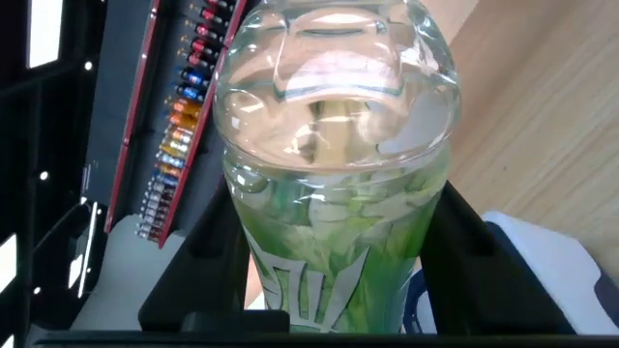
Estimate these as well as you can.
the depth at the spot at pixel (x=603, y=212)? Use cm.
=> Around 18.2 centimetres.
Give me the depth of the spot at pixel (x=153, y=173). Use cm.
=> Around 204.7 centimetres.
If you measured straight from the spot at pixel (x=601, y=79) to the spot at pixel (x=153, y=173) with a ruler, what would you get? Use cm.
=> Around 219.9 centimetres.
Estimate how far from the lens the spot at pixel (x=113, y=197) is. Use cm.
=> Around 203.7 centimetres.
